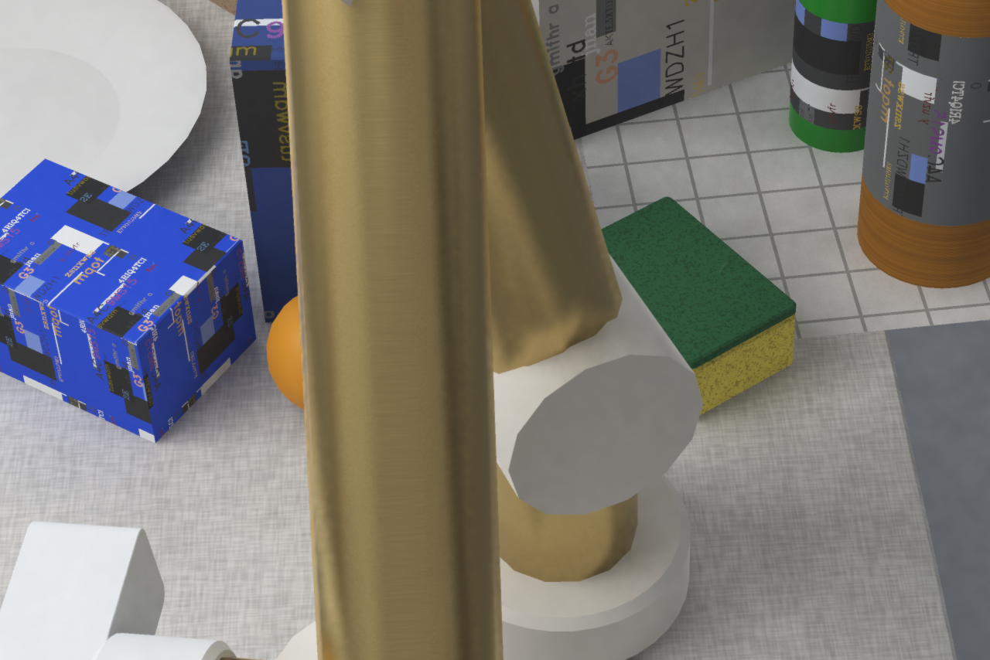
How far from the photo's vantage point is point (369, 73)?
2.553 ft

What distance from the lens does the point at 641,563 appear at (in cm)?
103.9

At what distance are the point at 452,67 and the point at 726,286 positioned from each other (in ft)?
1.27

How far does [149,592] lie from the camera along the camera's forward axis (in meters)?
0.93

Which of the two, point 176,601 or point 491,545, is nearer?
point 491,545

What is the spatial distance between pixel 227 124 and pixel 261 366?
181mm

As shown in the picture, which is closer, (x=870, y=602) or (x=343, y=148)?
(x=343, y=148)

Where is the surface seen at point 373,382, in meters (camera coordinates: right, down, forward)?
(-0.039, 0.017, 0.803)

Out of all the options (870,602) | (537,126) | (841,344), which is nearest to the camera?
(537,126)

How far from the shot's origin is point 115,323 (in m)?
1.11

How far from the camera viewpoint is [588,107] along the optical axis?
127.7cm

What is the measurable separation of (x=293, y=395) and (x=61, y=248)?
0.416 ft

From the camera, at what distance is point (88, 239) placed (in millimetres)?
1150

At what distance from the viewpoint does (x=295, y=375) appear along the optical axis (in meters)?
1.12

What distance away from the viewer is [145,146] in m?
1.28

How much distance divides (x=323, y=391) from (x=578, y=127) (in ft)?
1.62

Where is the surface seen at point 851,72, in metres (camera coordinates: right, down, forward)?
(0.175, -0.127, 1.238)
